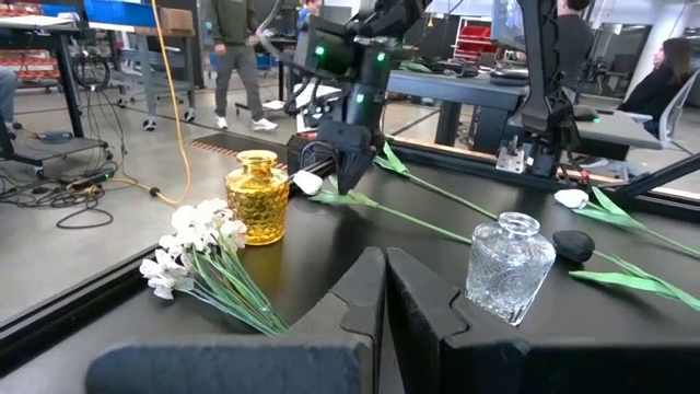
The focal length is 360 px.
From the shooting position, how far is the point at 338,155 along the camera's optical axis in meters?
0.486

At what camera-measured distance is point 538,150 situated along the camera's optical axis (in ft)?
2.183

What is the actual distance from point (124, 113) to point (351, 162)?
4723 millimetres

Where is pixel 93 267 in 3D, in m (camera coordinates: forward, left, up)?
(1.678, 1.244, -0.321)

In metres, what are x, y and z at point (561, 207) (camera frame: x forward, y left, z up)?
(0.589, -0.349, -0.012)

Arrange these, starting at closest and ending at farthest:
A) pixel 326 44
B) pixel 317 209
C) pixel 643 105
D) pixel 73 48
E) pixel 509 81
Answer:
pixel 326 44 < pixel 317 209 < pixel 509 81 < pixel 73 48 < pixel 643 105

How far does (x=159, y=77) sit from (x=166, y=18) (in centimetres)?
80.3

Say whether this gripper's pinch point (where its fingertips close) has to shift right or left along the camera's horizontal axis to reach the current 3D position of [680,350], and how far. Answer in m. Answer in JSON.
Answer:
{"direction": "right", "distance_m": 0.022}

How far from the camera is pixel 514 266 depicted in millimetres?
291

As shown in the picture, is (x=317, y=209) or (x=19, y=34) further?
(x=19, y=34)

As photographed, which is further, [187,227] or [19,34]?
[19,34]

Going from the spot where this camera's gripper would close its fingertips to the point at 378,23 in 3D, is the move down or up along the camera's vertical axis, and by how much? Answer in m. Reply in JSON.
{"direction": "up", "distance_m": 0.232}

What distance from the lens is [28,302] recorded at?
4.739 feet

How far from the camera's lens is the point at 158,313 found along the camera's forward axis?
30.6 cm

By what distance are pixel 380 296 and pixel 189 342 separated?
1.75 inches

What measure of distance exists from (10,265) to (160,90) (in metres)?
3.202

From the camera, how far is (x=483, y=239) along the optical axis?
12.34 inches

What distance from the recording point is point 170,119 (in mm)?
4139

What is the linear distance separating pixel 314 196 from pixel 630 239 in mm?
467

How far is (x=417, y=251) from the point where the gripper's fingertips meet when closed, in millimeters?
334

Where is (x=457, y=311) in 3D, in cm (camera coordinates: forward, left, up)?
(6.6, -1.9, -2.1)

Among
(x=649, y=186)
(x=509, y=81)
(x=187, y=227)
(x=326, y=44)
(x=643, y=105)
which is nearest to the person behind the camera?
(x=187, y=227)

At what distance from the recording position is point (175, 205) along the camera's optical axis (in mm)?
2319

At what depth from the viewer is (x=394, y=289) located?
0.087 metres

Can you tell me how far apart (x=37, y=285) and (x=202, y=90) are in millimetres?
4552

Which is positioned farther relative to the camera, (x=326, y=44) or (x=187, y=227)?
(x=326, y=44)

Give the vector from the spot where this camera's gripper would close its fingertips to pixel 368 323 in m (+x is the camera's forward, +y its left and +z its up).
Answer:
(-0.048, 0.008, -0.002)
